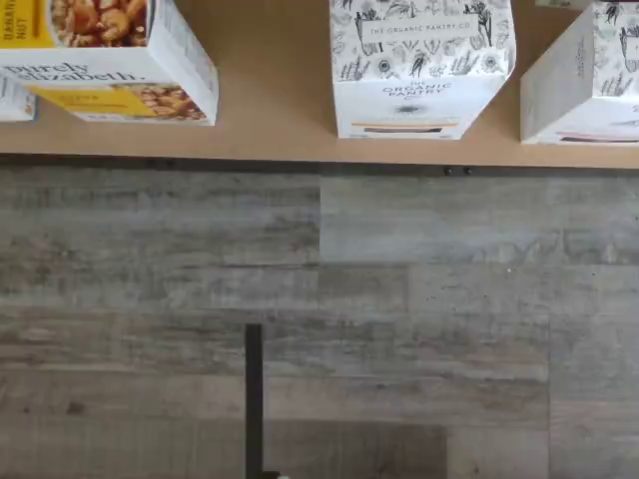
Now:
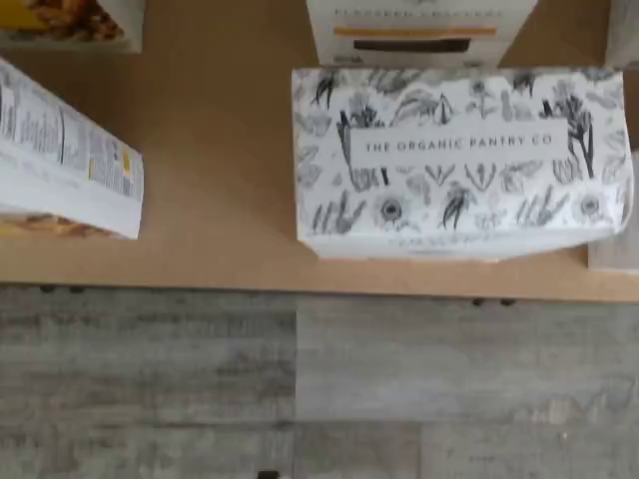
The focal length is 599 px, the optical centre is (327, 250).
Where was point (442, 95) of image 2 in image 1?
[412, 2]
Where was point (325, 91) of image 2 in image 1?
[348, 1]
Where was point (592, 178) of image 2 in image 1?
[491, 46]
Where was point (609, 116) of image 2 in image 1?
[499, 12]
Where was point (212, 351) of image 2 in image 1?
[260, 215]
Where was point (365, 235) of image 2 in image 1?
[370, 81]
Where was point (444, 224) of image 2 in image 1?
[413, 73]
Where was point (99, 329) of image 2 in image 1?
[180, 200]
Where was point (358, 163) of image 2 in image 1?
[366, 40]
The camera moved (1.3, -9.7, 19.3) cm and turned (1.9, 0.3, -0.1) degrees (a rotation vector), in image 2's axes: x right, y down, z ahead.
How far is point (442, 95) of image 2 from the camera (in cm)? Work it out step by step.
Match in image 1: (412, 2)
Lens distortion: small
With the camera's turn undone = (412, 2) rotated by (-1.9, -0.3, 0.1) degrees = (408, 25)
Shift in y = 25 − 95 = -70 px
Pixels from centre = 25 − 250 = -225 px
Depth = (focal length × move down − pixels from centre × move ahead) / shift = (599 × (-9.7) − (-225) × 19.3) / (-70) = (-5810.3 − (-4342.5)) / (-70) = -1467.8 / (-70) = 21.0 cm
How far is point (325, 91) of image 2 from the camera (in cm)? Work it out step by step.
Match in image 1: (348, 1)
Lens distortion: small
With the camera's turn undone = (348, 1) rotated by (-1.9, -0.3, 0.1) degrees = (345, 24)
Shift in y = 24 − 91 = -67 px
Pixels from centre = 24 − 250 = -226 px
Depth = (focal length × move down − pixels from centre × move ahead) / shift = (599 × (-9.7) − (-226) × 19.3) / (-67) = (-5810.3 − (-4361.8)) / (-67) = -1448.5 / (-67) = 21.6 cm
